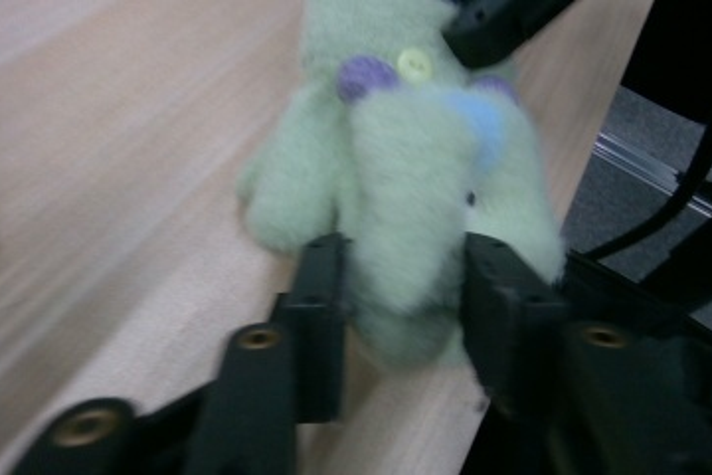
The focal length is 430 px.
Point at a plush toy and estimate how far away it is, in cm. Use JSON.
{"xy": [396, 161], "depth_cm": 9.0}
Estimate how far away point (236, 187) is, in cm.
13.9
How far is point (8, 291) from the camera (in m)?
0.112
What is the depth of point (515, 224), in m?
0.100
